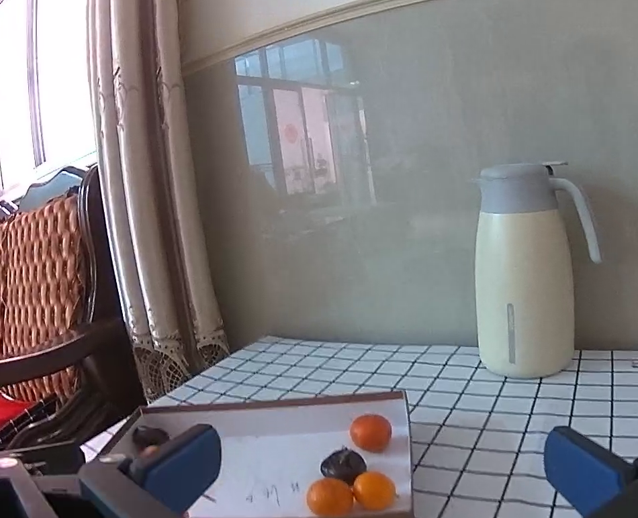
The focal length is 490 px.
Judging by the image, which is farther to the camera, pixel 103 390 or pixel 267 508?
pixel 103 390

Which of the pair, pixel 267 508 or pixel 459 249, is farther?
pixel 459 249

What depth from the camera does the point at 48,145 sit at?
4.908 ft

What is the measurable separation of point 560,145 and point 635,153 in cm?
10.8

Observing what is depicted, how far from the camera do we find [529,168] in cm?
56.1

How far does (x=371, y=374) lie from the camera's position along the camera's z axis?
0.699m

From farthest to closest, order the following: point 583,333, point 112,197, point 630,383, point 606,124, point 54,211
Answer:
point 54,211, point 112,197, point 583,333, point 606,124, point 630,383

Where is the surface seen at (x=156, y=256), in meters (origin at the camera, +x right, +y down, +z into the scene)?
(-0.303, -0.009, 0.899)

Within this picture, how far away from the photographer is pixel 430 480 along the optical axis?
0.431 m

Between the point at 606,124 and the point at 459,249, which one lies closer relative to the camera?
the point at 606,124

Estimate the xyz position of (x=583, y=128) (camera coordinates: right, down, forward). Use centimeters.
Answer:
(35.5, -18.9, 60.6)

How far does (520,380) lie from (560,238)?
0.190m

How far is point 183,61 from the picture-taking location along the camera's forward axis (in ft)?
3.141

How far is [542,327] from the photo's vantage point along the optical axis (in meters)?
0.574

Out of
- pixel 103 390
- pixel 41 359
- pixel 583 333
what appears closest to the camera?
pixel 583 333

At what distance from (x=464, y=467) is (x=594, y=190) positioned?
0.423m

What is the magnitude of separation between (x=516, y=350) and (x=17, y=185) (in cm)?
179.3

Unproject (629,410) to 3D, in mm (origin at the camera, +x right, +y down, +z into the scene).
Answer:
(344, 165, 461)

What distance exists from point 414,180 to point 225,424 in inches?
17.62

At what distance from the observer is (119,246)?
2.988 ft

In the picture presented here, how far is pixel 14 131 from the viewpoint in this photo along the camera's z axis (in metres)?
1.649

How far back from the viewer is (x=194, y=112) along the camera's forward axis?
96.0 cm

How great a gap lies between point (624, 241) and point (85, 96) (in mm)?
1427
